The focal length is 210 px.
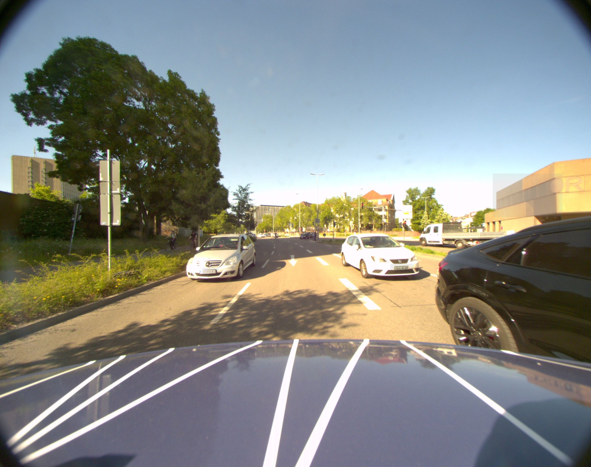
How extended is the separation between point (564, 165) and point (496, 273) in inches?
1119

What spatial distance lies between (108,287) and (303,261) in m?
8.76

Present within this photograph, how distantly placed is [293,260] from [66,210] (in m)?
24.2

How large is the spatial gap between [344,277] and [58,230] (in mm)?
28079

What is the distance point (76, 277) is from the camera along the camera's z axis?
5410 millimetres

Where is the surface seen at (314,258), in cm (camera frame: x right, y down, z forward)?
(118, 146, 1366)

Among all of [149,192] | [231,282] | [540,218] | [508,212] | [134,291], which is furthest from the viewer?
[508,212]

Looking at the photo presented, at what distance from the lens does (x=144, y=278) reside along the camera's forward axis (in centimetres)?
690

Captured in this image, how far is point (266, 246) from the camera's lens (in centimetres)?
2515

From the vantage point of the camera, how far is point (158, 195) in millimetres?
19081

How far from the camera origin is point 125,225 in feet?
86.4

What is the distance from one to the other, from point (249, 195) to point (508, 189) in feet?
114

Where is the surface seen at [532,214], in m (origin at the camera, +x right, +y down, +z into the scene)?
(25.73, -2.38, 22.69)

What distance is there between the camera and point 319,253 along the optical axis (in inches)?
638

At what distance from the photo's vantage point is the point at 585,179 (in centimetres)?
1815

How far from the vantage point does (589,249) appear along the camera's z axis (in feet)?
4.96

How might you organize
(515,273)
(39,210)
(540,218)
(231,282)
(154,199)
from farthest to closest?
(540,218), (39,210), (154,199), (231,282), (515,273)

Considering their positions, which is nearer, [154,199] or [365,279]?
[365,279]

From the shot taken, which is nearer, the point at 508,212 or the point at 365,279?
the point at 365,279

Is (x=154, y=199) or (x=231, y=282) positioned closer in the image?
(x=231, y=282)

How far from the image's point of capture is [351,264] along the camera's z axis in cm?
781

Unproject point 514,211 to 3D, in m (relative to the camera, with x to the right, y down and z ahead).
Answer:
(28.11, -3.18, 26.82)

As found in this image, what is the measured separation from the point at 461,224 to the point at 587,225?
14.6m
